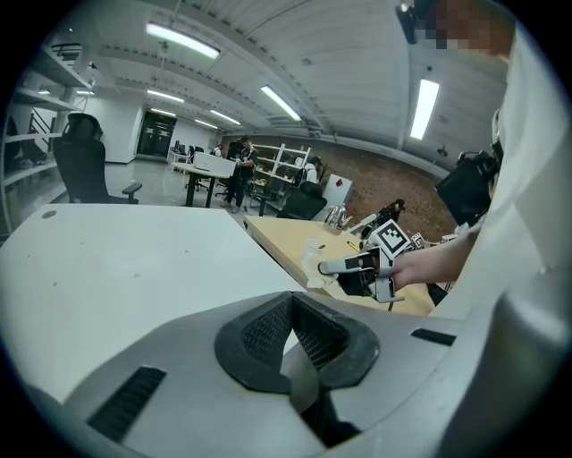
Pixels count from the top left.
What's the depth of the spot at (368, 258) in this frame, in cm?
23.4
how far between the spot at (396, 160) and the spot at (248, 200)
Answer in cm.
397.3
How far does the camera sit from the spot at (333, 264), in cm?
24.6
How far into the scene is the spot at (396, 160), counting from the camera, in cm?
261.0
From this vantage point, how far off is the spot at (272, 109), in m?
3.232
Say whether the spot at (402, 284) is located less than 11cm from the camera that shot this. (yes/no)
no
